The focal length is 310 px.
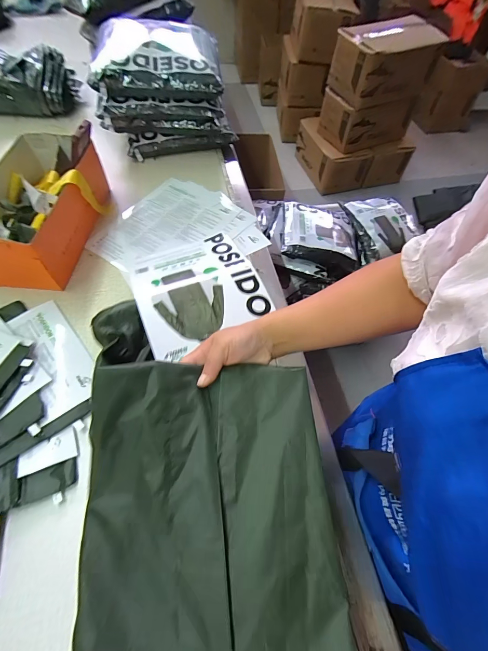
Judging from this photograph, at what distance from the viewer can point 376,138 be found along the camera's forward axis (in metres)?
2.231

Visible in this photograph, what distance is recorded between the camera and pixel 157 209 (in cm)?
69.1

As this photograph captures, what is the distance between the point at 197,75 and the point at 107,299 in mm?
523

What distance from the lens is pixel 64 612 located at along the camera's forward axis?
358 mm

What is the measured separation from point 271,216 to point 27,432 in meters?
1.030

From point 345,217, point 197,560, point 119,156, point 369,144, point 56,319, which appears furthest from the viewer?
point 369,144

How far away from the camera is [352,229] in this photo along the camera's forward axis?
3.732 feet

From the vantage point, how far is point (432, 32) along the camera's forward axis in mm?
1945

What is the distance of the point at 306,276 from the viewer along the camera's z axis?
1.050 meters

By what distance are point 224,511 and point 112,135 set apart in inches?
32.45

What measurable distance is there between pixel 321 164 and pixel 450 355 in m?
2.380

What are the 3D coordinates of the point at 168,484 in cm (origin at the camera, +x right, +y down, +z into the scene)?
(-7.4, 15.7, 30.6)

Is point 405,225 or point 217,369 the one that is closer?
point 217,369

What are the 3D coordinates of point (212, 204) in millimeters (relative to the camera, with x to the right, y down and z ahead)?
(-74, -280, 713)

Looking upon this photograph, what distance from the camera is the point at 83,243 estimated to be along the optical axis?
62.5 centimetres

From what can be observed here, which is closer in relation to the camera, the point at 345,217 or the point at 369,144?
the point at 345,217

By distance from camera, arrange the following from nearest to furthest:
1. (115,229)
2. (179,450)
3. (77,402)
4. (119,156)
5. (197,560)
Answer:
(197,560) → (179,450) → (77,402) → (115,229) → (119,156)

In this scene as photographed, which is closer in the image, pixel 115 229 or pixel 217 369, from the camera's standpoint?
pixel 217 369

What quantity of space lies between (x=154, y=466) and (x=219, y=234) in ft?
1.563

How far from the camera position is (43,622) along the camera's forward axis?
1.150 feet

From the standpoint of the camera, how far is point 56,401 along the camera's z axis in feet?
1.504

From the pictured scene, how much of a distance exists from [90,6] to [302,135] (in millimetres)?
1999

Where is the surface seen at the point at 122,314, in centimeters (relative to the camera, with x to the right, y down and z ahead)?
(-19.1, -1.7, 48.5)
